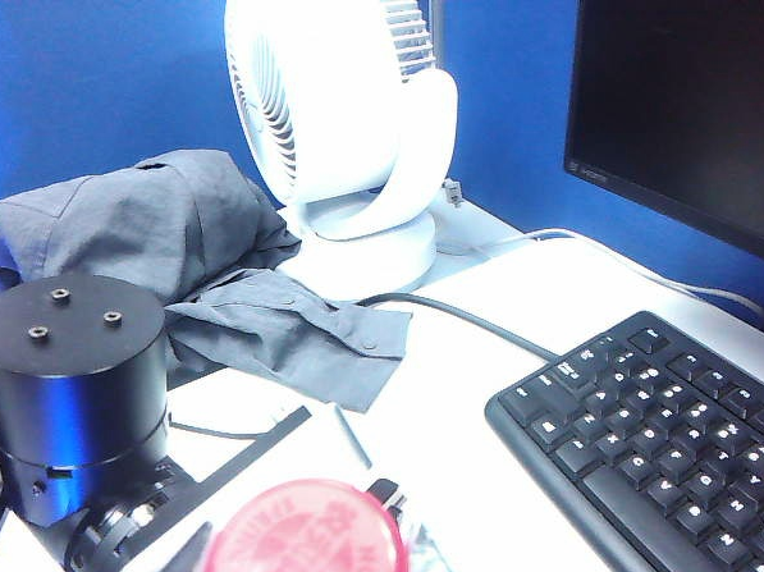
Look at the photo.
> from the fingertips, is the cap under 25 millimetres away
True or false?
true
